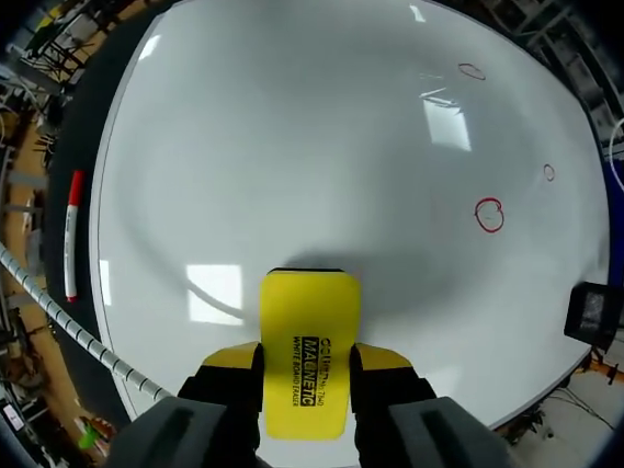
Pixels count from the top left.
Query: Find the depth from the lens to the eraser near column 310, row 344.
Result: 9.5 centimetres
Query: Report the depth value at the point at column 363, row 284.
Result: 14.8 centimetres
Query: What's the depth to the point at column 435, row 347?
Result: 14.8 centimetres
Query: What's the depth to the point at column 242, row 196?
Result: 14.8 centimetres
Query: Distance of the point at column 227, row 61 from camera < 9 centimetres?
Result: No
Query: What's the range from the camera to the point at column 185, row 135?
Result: 14.8 centimetres
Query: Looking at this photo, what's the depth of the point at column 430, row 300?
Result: 14.9 centimetres
